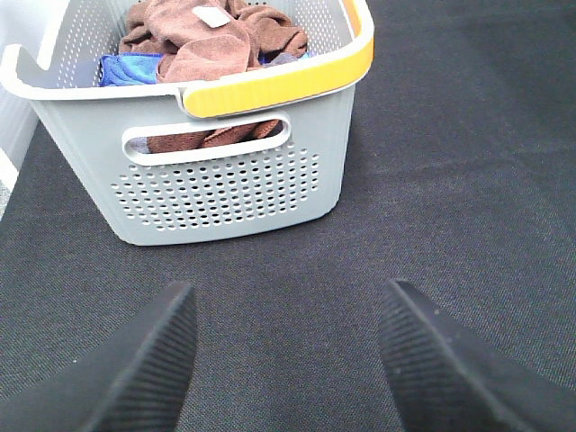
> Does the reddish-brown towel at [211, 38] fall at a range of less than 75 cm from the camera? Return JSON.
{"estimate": true}
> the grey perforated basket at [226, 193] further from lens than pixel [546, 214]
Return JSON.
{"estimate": false}
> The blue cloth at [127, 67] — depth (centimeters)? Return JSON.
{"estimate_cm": 48.9}
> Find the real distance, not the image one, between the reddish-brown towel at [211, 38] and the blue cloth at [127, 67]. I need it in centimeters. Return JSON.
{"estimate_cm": 9.9}
